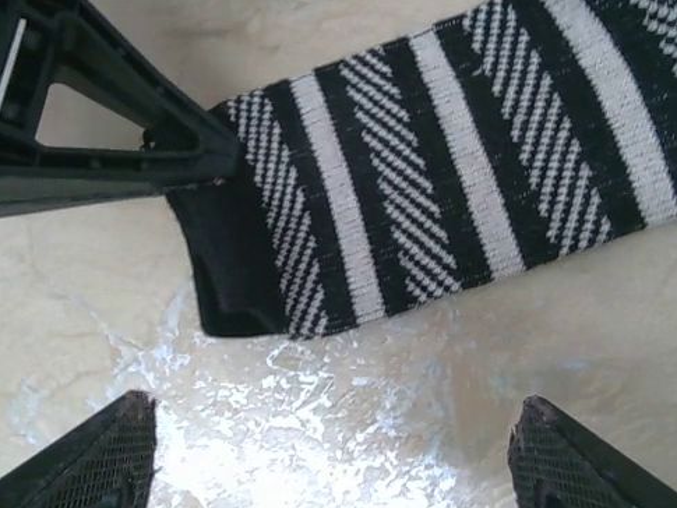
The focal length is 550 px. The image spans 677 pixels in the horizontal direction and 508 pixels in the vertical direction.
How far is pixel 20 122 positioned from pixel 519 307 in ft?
0.476

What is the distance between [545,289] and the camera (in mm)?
162

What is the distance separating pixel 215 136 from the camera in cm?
17.5

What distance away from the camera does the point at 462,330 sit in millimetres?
168

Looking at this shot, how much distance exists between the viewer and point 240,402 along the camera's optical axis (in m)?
0.187

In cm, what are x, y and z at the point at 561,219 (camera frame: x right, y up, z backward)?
(6.2, 1.0, -15.4)

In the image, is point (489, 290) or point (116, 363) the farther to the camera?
point (116, 363)

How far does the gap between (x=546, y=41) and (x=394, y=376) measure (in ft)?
0.362

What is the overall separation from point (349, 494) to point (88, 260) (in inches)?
5.16

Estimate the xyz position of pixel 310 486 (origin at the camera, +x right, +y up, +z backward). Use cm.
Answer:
(-0.9, -7.4, -17.6)

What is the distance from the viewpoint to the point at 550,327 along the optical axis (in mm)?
161

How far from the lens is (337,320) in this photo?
17.2 centimetres

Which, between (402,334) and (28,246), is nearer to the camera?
(402,334)

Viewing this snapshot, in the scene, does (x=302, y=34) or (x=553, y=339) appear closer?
(x=553, y=339)

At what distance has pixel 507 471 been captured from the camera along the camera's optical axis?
16.0 cm

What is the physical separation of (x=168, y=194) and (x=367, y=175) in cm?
7.1

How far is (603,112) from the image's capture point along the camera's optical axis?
6.05 inches

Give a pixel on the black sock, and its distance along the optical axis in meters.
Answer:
[489,145], 0.162 meters
